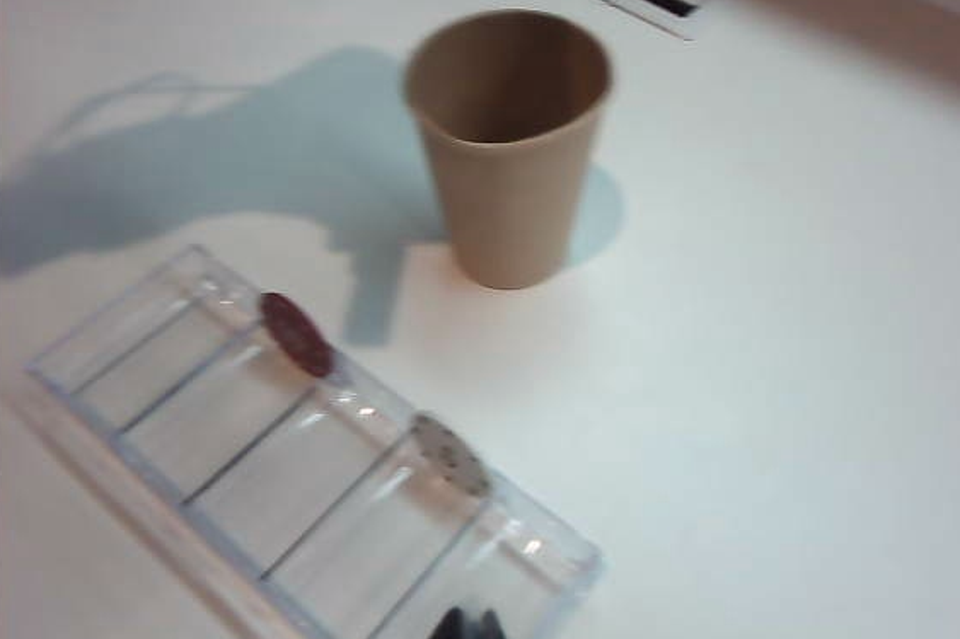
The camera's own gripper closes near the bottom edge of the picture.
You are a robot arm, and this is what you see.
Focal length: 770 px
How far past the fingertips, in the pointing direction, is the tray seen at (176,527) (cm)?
12.9 cm
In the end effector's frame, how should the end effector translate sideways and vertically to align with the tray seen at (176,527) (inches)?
4.8 in left, 5.0 in down
